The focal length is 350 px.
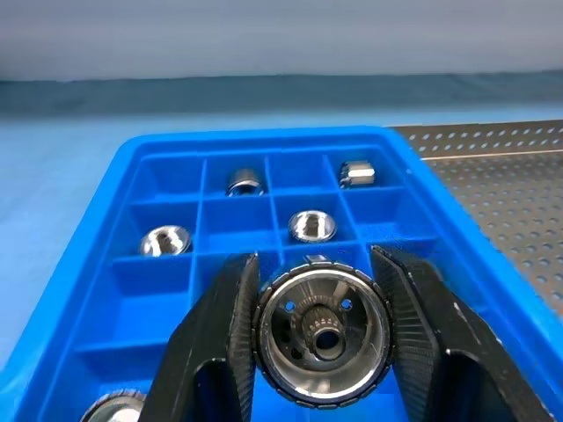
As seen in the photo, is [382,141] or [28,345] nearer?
[28,345]

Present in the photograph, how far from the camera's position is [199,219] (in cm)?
23.1

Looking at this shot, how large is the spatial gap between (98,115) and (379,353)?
458 mm

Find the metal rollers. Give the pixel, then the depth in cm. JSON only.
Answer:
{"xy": [322, 335], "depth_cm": 8.6}

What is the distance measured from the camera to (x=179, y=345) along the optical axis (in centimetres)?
6.6

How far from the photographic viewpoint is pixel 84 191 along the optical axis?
1.027 ft

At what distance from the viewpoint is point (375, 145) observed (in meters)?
0.299

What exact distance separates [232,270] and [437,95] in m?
0.511

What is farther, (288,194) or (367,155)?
(367,155)

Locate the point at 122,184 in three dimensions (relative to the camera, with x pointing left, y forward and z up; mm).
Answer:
(109, 237, 20)

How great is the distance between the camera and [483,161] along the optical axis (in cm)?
37.0

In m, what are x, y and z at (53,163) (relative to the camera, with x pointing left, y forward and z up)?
(0.231, 0.347, 0.050)

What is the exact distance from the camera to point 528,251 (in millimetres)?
271

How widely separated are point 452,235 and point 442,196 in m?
0.032

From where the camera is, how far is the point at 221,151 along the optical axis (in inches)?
11.26

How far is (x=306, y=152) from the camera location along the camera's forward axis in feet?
0.961

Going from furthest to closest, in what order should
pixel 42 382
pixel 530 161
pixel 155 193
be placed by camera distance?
pixel 530 161 → pixel 155 193 → pixel 42 382

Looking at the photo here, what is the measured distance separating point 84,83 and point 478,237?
0.555 metres
